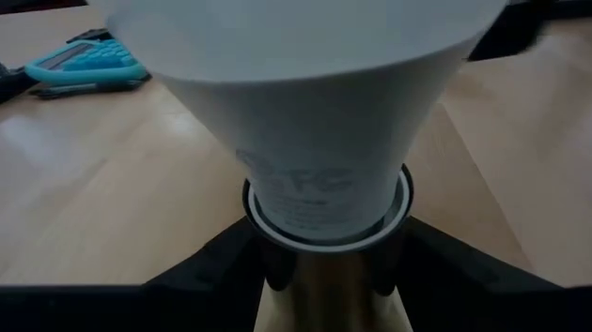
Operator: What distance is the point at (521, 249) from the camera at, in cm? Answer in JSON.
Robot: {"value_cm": 13.7}
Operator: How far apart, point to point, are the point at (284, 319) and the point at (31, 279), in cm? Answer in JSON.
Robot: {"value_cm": 14.3}
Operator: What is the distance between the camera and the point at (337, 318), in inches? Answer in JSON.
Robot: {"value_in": 3.9}
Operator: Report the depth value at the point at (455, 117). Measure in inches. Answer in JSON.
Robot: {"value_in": 8.9}
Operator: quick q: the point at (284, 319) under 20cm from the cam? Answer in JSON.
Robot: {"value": true}
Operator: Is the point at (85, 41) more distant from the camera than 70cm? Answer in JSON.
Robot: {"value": false}
